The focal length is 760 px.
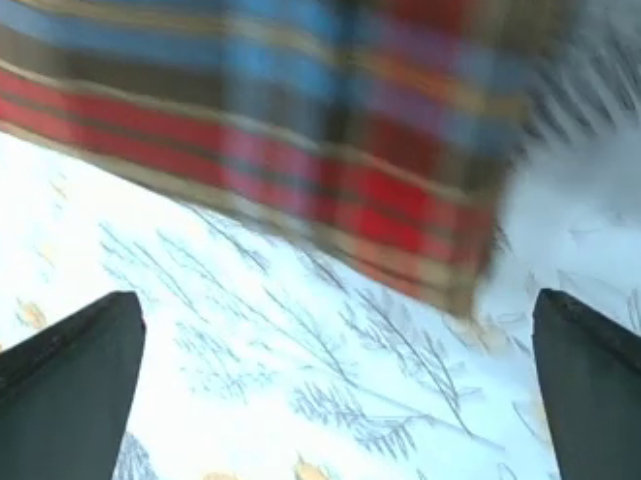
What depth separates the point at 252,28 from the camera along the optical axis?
5.87 inches

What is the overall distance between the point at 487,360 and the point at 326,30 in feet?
0.342

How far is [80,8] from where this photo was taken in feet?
0.530

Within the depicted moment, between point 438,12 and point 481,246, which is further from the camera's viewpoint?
point 481,246

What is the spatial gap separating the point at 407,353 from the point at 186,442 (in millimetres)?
127

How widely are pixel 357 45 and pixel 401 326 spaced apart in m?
0.095

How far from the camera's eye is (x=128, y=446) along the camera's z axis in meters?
0.332

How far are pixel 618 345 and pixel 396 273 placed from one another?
72 millimetres

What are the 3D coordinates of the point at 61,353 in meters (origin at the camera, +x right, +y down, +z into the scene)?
(-0.037, 0.016, 0.111)

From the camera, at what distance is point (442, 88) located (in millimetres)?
141

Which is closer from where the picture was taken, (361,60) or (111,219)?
(361,60)

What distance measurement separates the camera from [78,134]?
18.8 centimetres

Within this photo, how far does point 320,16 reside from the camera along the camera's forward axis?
141 millimetres

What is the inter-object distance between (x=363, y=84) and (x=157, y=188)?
69 mm

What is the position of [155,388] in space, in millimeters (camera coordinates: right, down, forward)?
(-63, 57, 297)

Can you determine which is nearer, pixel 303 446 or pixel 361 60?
pixel 361 60

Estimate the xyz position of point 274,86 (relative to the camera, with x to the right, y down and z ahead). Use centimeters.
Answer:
(-0.9, -3.2, 15.5)

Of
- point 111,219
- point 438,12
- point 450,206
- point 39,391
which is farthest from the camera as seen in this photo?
point 111,219

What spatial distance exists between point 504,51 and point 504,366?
0.097 metres

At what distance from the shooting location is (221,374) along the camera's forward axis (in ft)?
0.887

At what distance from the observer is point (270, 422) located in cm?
26.9

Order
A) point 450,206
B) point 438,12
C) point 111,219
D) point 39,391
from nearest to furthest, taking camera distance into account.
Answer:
point 39,391, point 438,12, point 450,206, point 111,219

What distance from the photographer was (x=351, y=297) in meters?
0.219
